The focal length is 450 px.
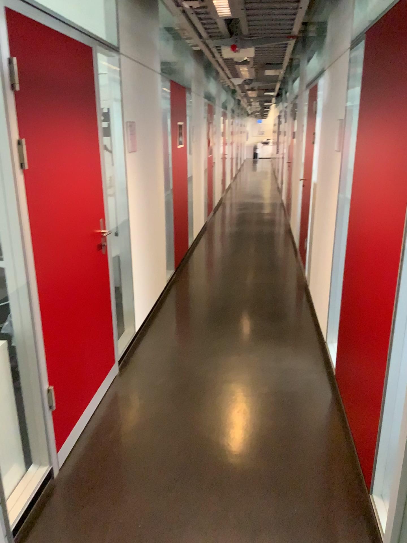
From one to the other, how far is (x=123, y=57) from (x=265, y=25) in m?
1.06

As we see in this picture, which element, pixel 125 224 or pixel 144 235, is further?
pixel 144 235

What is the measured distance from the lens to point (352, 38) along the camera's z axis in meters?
2.70

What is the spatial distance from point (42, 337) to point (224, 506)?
1.13 meters

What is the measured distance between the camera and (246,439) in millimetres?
2514

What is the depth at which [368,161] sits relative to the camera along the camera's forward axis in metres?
2.17

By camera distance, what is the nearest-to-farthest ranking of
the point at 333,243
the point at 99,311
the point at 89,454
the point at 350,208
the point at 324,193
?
the point at 350,208, the point at 89,454, the point at 99,311, the point at 333,243, the point at 324,193

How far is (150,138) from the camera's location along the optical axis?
3.92 m

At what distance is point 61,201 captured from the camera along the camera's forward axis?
2.22m

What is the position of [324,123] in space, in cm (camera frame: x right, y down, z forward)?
(91, -106, 338)

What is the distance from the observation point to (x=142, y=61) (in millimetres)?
3643

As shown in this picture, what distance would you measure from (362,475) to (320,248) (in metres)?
1.87

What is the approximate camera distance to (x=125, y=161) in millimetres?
3379

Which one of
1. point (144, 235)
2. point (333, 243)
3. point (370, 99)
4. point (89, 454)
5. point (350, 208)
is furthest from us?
point (144, 235)

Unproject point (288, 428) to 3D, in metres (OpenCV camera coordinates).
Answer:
(0.49, 0.94, 2.60)

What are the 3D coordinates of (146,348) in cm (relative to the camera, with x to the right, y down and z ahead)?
(-45, 65, 358)

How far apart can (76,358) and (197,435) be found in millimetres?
801

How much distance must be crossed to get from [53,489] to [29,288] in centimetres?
99

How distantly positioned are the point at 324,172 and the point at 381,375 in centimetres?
195

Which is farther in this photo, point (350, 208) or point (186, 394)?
point (186, 394)

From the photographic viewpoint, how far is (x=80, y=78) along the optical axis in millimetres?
2369

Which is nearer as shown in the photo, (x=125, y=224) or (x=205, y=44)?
(x=125, y=224)

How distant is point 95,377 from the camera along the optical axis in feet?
9.19
